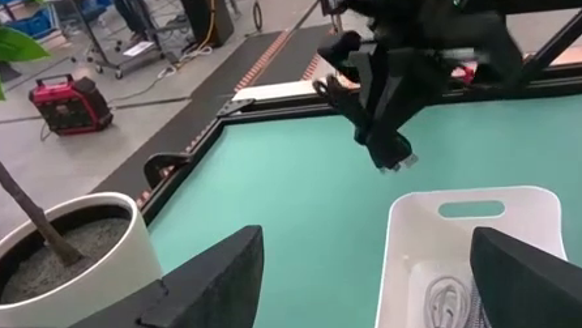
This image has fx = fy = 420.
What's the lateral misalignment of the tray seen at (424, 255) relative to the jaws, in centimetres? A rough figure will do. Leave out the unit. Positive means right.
8

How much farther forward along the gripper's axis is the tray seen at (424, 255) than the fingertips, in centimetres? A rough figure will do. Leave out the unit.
26

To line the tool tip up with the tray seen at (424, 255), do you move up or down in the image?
down

